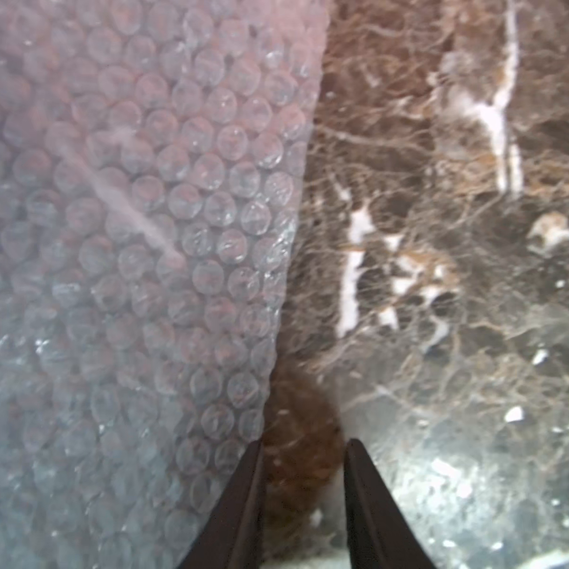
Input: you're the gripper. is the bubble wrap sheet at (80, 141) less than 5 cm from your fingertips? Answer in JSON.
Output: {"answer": false}
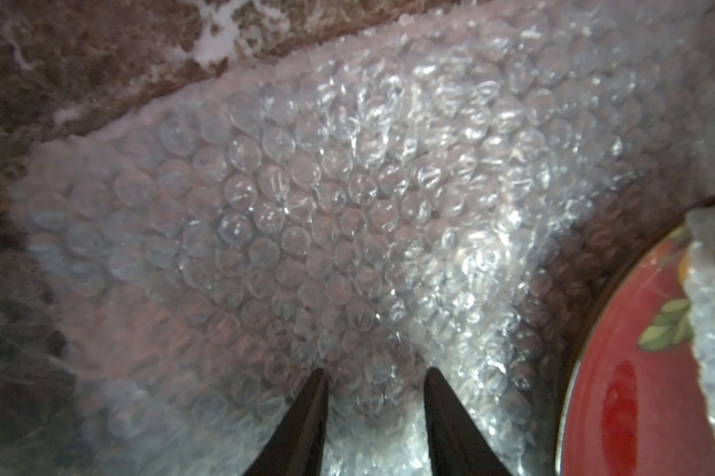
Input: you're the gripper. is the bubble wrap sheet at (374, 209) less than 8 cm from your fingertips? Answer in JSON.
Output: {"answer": true}
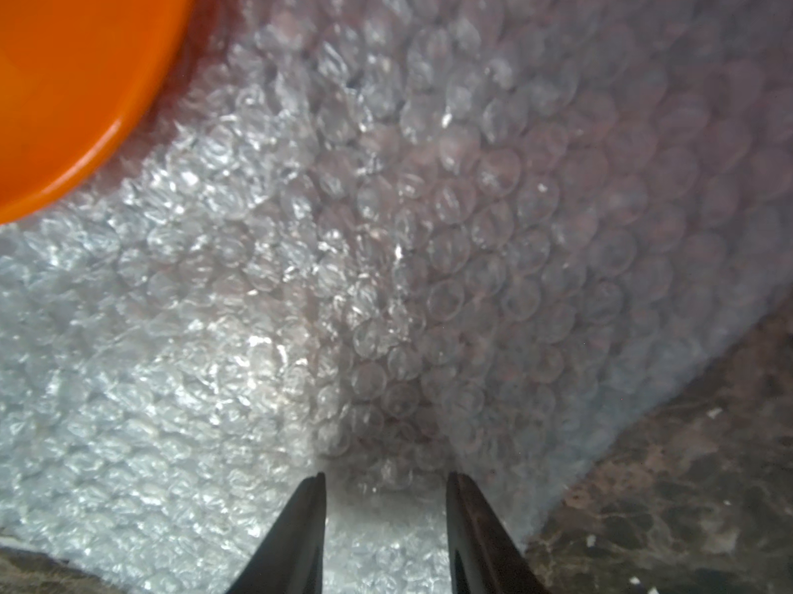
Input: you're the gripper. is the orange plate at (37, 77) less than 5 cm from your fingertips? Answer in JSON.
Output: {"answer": false}
